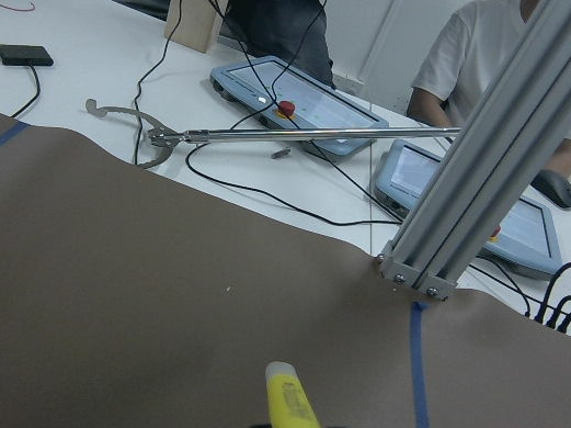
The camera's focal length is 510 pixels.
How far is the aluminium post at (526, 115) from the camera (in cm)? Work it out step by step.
True size ≈ 6.6 cm
Opposite edges: (486, 90), (562, 138)
Size in pixels = √((562 − 486)² + (138 − 90)²) = 90 px
Distance = focal length × true size / size in pixels = 510 × 6.6 / 90 = 37.4 cm
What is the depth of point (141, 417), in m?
0.299
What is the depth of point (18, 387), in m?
0.289
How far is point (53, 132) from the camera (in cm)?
48.5
